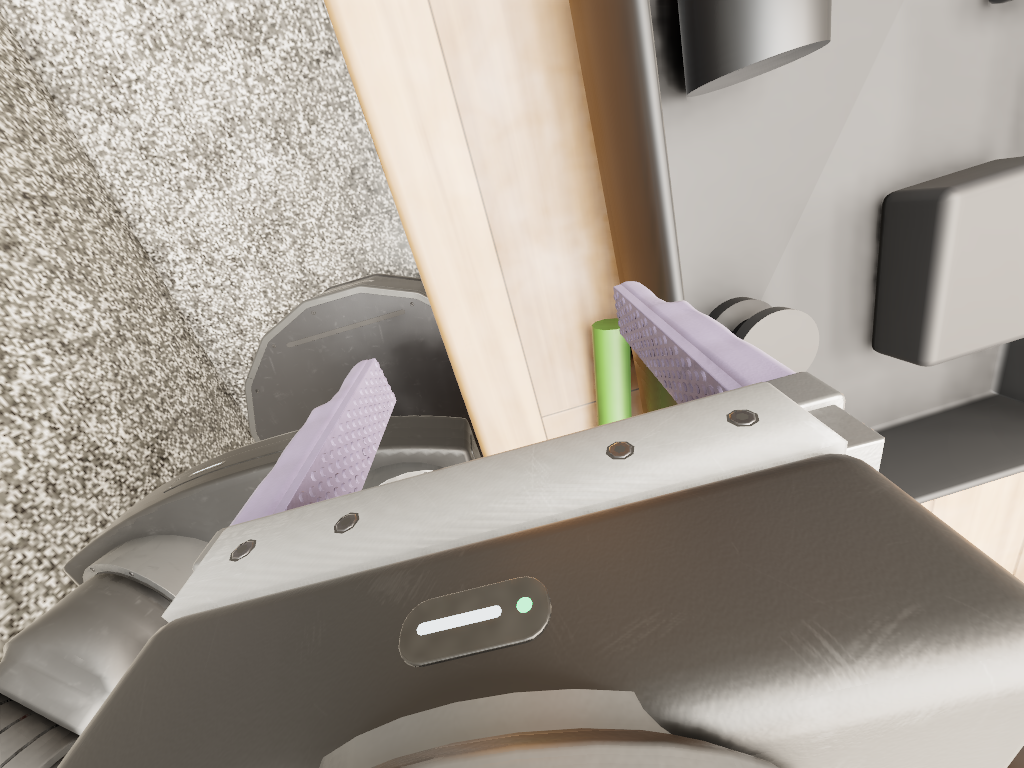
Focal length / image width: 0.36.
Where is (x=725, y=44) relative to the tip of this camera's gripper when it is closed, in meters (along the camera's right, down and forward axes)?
(0.116, -0.157, 0.022)

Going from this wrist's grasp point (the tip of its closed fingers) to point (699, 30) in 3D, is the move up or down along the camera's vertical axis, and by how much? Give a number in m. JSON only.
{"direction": "up", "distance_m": 0.171}

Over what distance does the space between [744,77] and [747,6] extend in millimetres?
55

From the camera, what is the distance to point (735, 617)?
41mm

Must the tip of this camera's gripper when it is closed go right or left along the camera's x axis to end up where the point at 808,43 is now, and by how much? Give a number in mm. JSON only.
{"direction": "right", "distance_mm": 152}

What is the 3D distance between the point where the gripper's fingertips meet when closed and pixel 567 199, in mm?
158

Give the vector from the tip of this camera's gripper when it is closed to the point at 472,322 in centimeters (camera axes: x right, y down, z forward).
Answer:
(-2.4, -3.0, 12.5)

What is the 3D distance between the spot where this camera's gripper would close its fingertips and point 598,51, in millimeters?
179

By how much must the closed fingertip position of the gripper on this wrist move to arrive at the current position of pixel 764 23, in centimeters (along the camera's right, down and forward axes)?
(12.9, -15.8, 1.1)

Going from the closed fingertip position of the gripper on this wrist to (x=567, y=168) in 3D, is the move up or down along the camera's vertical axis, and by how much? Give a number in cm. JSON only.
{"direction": "up", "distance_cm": 13.1}

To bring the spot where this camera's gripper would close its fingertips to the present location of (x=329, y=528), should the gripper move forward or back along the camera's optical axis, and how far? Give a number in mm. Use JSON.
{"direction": "back", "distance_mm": 112}

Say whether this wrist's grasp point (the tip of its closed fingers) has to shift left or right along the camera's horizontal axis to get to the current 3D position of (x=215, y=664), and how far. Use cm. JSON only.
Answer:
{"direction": "left", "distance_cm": 3.4}

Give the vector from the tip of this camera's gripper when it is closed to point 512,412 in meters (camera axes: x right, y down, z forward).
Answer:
(0.006, 0.042, 0.157)

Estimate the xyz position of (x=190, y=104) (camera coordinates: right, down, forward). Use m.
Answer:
(-0.687, -0.597, 0.857)

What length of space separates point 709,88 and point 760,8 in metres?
0.05

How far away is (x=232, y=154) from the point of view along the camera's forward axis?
0.90 m

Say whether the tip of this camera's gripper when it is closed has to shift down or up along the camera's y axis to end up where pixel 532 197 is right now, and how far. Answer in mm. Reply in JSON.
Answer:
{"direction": "up", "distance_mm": 113}

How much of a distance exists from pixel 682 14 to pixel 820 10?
6.6 centimetres

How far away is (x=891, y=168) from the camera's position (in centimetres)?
29.3

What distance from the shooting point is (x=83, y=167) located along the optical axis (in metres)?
0.85
